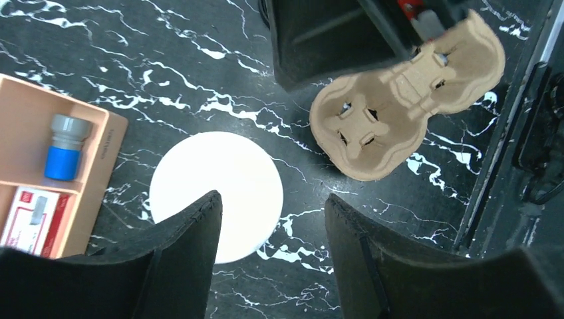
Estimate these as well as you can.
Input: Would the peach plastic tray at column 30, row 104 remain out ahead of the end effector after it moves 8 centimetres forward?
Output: Yes.
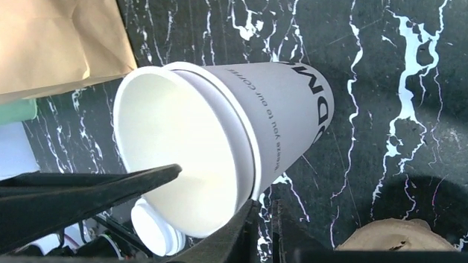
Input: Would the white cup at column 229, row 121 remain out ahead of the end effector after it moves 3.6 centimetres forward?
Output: No.
